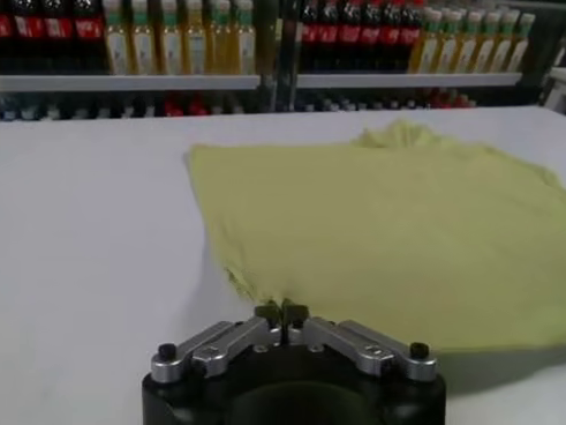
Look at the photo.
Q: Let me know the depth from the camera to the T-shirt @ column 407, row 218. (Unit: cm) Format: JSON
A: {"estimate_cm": 46.0}
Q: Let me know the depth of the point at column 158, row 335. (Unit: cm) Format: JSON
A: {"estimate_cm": 29.4}
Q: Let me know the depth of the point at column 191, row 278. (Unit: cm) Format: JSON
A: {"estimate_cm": 34.8}
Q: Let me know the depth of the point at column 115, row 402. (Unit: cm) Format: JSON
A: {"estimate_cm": 24.5}
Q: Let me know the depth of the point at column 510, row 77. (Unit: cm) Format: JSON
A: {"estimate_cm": 143.2}
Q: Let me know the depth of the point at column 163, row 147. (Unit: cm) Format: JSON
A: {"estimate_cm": 55.6}
